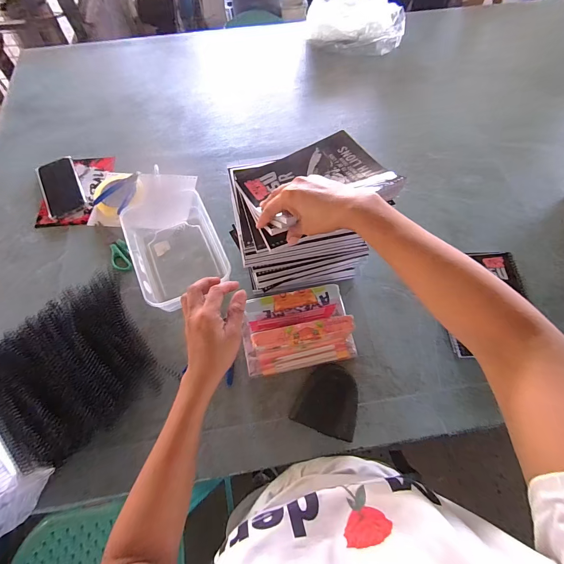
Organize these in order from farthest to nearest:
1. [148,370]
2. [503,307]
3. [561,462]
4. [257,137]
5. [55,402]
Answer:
[257,137] → [148,370] → [55,402] → [503,307] → [561,462]

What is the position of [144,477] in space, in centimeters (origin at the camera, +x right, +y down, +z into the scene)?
(-14.9, 21.3, 35.4)

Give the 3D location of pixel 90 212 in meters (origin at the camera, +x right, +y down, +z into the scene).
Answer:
(-0.426, -0.155, 0.722)

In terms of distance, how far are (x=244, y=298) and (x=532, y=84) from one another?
1274 millimetres

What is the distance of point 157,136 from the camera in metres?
0.83

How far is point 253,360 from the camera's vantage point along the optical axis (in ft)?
1.83

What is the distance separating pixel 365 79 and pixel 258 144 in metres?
0.42

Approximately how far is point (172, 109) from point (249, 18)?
5.463 ft

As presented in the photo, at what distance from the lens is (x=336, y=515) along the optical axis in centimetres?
29.2

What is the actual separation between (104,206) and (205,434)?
0.53 meters

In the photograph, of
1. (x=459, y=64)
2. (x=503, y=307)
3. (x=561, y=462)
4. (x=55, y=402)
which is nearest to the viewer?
(x=561, y=462)

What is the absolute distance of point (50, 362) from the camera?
0.51m

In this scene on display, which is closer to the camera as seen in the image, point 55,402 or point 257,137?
point 55,402

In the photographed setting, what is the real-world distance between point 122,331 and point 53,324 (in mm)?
105

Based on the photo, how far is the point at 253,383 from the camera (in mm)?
553

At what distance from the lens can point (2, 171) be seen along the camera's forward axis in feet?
2.50

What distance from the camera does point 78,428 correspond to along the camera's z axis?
50.3 centimetres

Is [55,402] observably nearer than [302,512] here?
No

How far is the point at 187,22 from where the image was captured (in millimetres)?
1448

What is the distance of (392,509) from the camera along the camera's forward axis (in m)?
0.27

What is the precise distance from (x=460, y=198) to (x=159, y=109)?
789mm

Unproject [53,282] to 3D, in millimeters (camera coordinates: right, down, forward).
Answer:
(-453, 1, 643)

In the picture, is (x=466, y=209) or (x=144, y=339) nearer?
(x=144, y=339)
